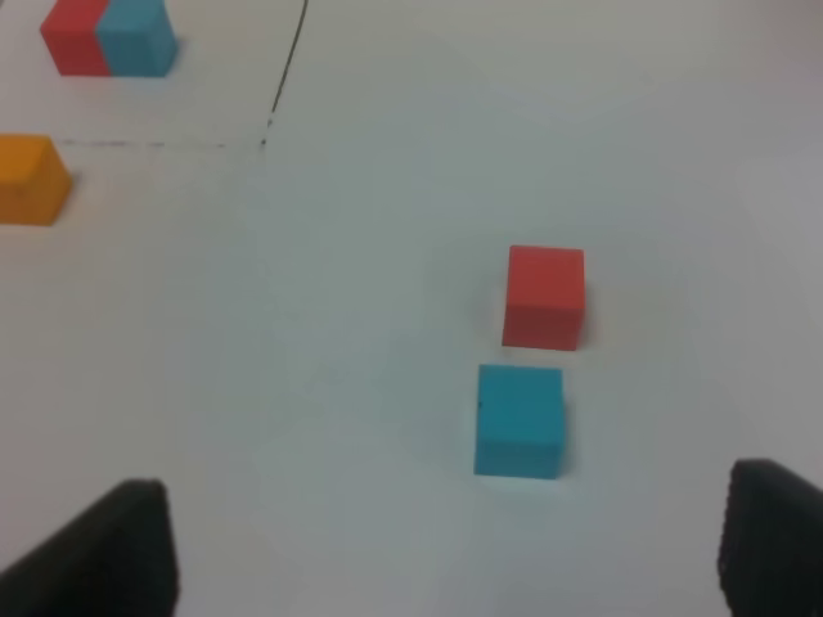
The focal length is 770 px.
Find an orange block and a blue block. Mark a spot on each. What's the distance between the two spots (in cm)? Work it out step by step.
Orange block: pixel (35, 180), depth ~ 46.8 cm
Blue block: pixel (521, 414), depth ~ 34.9 cm
Gap in the image plane ~ 30.1 cm
Depth gap = 46.8 - 34.9 = 11.9 cm
Distance = sqrt(gap in the image plane**2 + depth gap**2) = sqrt(30.1**2 + 11.9**2) = 32.4 cm
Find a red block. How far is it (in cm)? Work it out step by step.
Position in the image: (547, 279)
Edges: (541, 347), (549, 248)
Size in the image = sqrt((549 - 541)**2 + (347 - 248)**2) = 99 px
True size ~ 5.2 cm
Depth = focal length * true size / size in the image = 770 * 5.2 / 99 = 40.4 cm
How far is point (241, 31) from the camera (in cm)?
62.1
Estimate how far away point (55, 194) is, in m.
0.490
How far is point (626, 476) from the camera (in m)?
0.364
